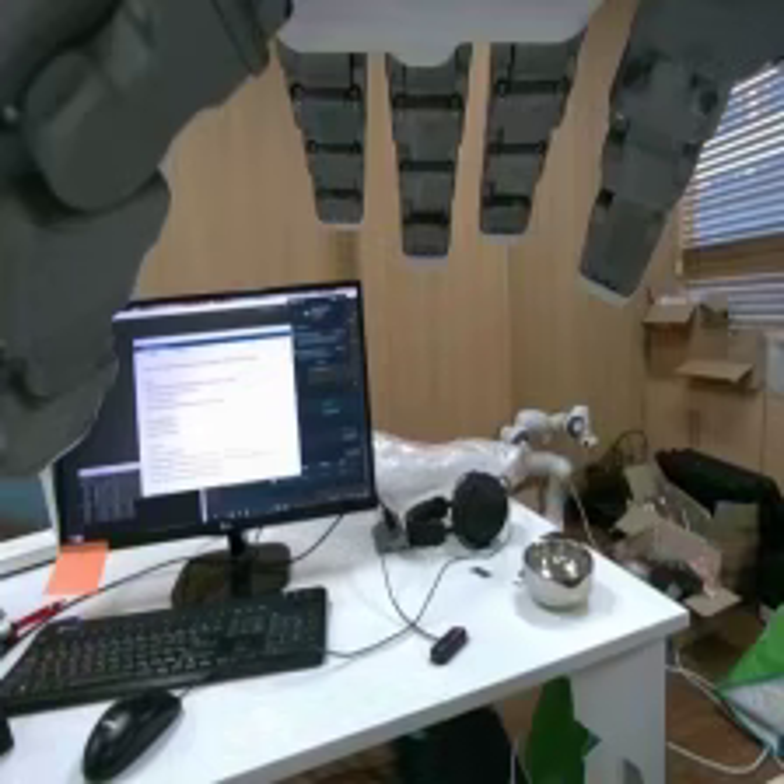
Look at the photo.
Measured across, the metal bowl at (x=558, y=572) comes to 99 mm.
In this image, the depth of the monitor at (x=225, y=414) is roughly 859 mm.
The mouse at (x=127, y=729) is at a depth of 537 mm.
